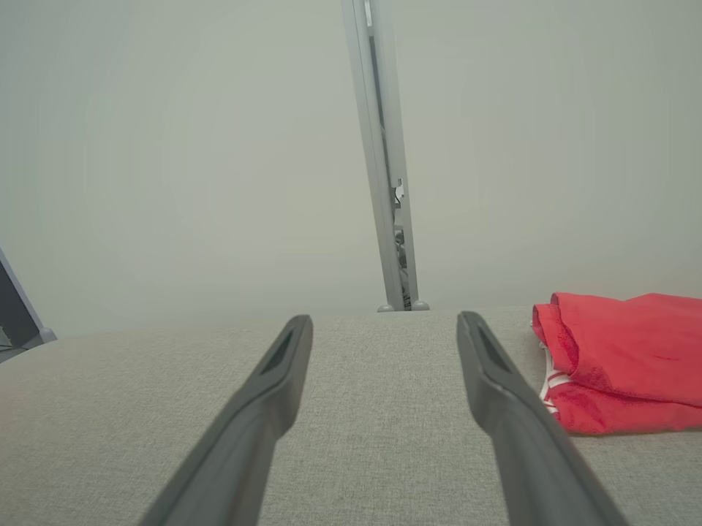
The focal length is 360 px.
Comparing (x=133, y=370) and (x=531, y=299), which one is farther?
(x=531, y=299)

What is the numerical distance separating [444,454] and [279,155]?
61.3 cm

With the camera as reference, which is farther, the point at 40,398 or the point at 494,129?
the point at 494,129

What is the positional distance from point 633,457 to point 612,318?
0.402 feet

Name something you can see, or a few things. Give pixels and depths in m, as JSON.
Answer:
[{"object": "folded garment", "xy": [673, 362], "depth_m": 0.242}]

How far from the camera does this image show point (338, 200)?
2.334ft

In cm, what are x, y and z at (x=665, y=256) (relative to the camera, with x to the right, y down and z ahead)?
(55.1, -1.4, 58.2)

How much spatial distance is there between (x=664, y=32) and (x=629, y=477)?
2.059ft

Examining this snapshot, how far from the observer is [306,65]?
0.650m

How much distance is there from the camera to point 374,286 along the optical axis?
75.4 centimetres

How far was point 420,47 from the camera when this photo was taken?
0.603 m

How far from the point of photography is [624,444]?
0.695 ft

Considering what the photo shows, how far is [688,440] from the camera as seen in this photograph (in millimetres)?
206

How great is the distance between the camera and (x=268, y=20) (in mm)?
640

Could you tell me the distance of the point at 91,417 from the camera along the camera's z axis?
0.346 metres

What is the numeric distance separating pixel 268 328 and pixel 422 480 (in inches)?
12.28

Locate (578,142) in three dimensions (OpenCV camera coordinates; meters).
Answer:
(0.372, -0.199, 0.574)

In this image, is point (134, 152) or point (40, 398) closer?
point (40, 398)
